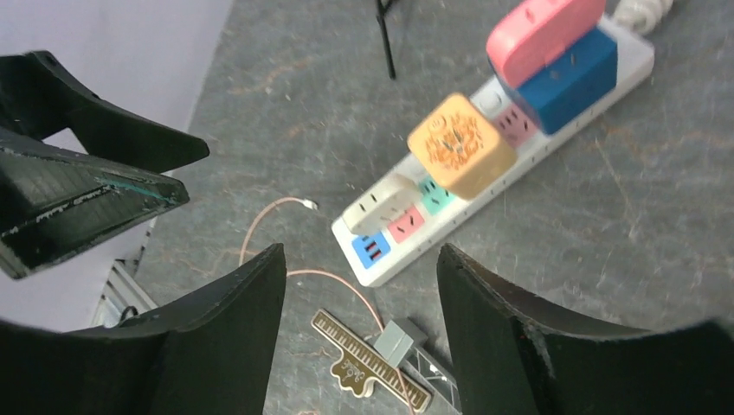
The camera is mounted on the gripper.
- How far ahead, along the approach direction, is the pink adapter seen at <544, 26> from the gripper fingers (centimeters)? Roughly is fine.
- approx. 12 cm
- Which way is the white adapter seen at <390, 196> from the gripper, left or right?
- right
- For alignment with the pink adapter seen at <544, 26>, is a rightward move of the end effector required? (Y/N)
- Y
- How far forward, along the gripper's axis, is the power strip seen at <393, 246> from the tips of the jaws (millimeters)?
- approx. 112 mm
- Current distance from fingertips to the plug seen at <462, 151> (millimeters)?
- approx. 148 mm
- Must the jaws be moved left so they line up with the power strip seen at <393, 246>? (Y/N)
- N
